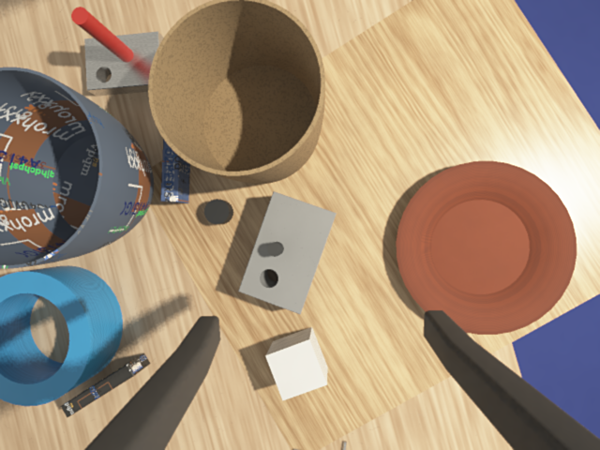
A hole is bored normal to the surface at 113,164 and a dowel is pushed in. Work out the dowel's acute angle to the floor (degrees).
1°.
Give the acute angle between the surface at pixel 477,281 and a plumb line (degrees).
90°.
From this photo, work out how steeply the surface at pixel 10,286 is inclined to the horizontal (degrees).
0°.
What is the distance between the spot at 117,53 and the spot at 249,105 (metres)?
0.120 m.
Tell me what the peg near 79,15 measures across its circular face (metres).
0.013 m.
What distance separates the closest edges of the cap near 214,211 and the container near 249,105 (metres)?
0.021 m.
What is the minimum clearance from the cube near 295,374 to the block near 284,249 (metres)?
0.021 m.
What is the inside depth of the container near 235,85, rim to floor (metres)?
0.090 m.
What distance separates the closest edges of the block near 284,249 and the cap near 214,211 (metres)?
0.035 m.
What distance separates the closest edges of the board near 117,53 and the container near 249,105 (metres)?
0.039 m.
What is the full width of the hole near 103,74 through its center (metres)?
0.015 m.
